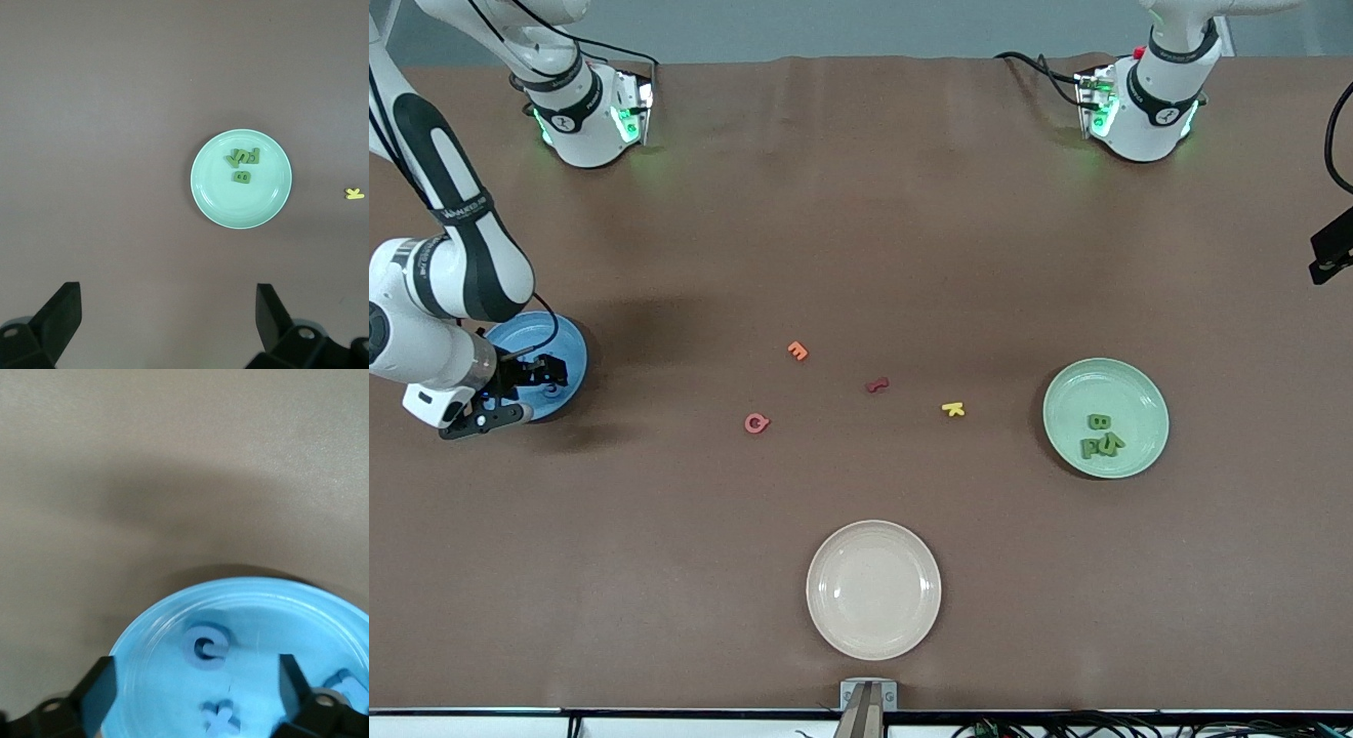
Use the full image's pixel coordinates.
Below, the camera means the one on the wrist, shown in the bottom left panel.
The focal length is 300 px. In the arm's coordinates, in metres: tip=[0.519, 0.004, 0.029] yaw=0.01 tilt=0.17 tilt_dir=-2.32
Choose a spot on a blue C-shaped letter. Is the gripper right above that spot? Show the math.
Blue C-shaped letter: pixel (207, 645)
Going straight down, the gripper lands at: (204, 638)
Offset right in the picture ≈ 0.001 m
Offset up in the picture ≈ -0.006 m
Picture right, in the arm's axes = (cos(yaw), sin(yaw)) = (cos(0.01), sin(0.01)) = (1.000, 0.010)
Picture up, in the arm's axes = (-sin(yaw), cos(yaw)) = (-0.010, 1.000)
Move = offset right × picture right + offset up × picture up = 0.001 × (1.000, 0.010) + (-0.006) × (-0.010, 1.000) = (0.001, -0.006) m
Goal = tip + move = (0.519, 0.004) + (0.001, -0.006) = (0.520, -0.002) m
Distance to move = √(0.001² + (-0.006)²) = 0.006 m
Lined up (within 0.02 m)? 0.006 < 0.02, so yes
